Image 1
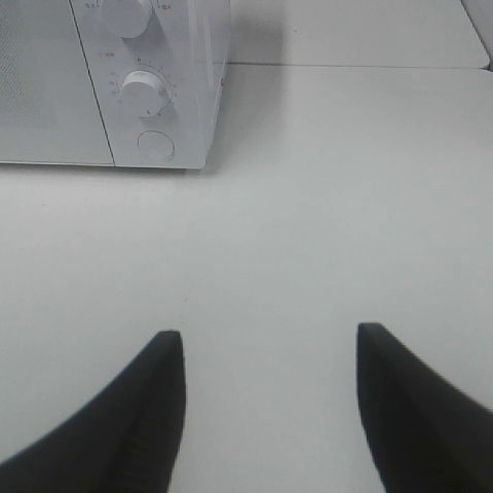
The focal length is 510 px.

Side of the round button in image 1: left.
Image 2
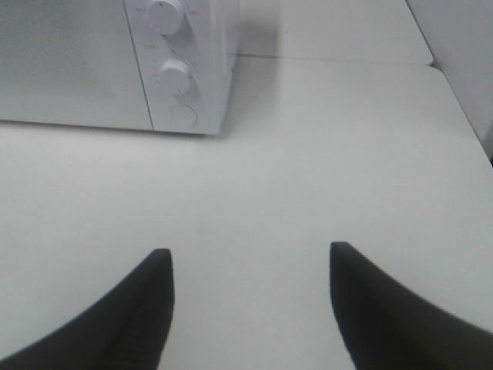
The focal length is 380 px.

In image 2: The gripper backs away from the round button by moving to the right.
